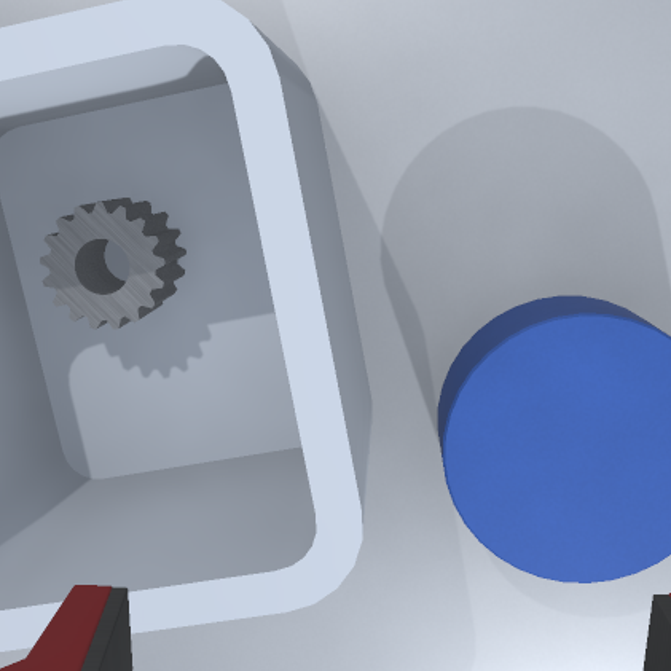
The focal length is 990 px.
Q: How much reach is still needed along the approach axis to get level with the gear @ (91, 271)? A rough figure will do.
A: 9 centimetres
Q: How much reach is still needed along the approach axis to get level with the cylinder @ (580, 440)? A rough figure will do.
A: 7 centimetres
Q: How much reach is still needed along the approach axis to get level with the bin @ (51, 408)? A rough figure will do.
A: 10 centimetres
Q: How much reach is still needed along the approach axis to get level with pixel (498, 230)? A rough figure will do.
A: 10 centimetres
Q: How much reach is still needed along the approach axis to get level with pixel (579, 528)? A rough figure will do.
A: 7 centimetres
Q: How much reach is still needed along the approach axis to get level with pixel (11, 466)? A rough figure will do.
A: 7 centimetres
